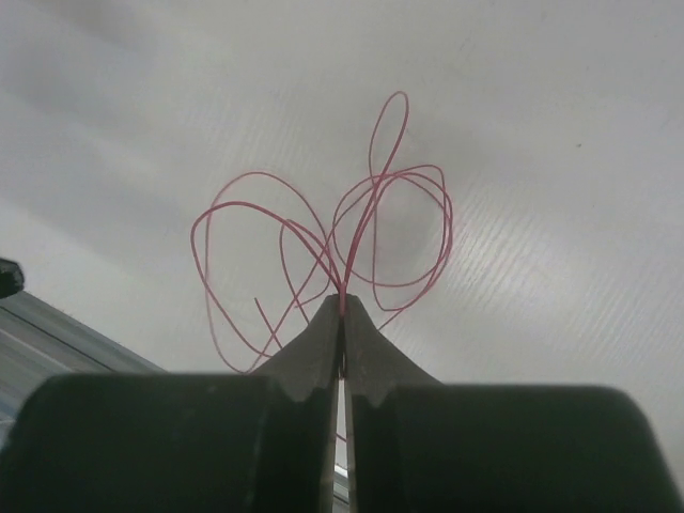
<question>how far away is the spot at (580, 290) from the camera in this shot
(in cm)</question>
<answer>approx. 24.9 cm</answer>
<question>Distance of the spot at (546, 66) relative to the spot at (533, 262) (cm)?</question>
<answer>approx. 11.3 cm</answer>
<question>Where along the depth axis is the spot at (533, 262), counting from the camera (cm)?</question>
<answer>approx. 25.1 cm</answer>
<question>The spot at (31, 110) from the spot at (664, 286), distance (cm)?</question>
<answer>approx. 42.7 cm</answer>
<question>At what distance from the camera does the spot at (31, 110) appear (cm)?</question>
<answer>approx. 29.0 cm</answer>
